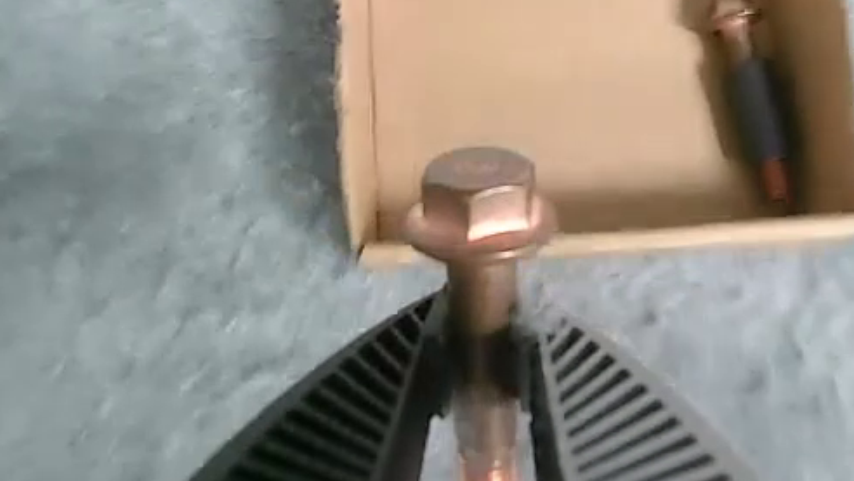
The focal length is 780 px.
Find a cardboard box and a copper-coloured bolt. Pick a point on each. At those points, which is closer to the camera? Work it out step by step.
Cardboard box: at (356, 32), depth ~ 25.6 cm
Copper-coloured bolt: at (479, 209), depth ~ 10.9 cm
Compare the depths: 10.9 < 25.6
Closer to the camera: copper-coloured bolt
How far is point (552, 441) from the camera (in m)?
0.095
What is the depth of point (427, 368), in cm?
11.5
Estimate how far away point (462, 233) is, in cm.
11.0
